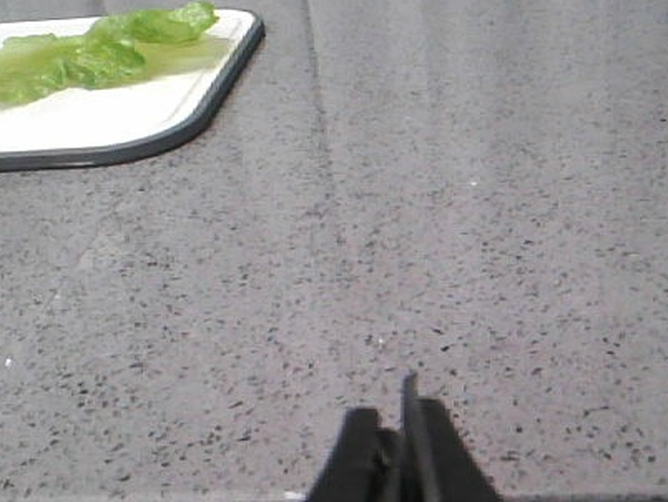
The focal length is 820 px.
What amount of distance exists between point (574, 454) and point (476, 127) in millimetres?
212

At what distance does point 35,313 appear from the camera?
0.939 ft

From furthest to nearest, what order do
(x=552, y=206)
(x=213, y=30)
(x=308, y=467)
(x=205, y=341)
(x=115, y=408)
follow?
(x=213, y=30) > (x=552, y=206) > (x=205, y=341) > (x=115, y=408) > (x=308, y=467)

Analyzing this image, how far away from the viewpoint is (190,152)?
39.4cm

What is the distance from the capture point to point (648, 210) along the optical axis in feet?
0.984

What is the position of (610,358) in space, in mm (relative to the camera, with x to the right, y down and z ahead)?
(79, 31, 231)

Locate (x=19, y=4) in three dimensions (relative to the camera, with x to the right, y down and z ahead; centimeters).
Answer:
(-26.0, -20.5, 69.9)

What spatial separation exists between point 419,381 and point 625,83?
0.249m

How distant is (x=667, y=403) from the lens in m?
0.214

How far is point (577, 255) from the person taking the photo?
279 millimetres

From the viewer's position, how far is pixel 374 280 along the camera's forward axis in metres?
0.280

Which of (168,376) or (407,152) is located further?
(407,152)

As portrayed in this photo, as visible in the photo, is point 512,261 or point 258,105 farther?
point 258,105

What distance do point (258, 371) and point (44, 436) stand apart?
0.060m

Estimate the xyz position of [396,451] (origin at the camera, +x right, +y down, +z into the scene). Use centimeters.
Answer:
(0.7, 2.4, 9.8)

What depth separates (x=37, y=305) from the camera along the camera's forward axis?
0.290m

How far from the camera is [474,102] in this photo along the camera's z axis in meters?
0.411

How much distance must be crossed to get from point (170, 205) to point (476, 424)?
18.1 cm

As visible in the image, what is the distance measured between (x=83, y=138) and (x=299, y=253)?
15.6cm

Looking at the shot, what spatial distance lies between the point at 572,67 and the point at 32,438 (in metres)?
0.334

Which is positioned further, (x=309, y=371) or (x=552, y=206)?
(x=552, y=206)

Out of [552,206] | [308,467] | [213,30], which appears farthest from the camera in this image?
[213,30]

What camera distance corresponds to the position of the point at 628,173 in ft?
1.071
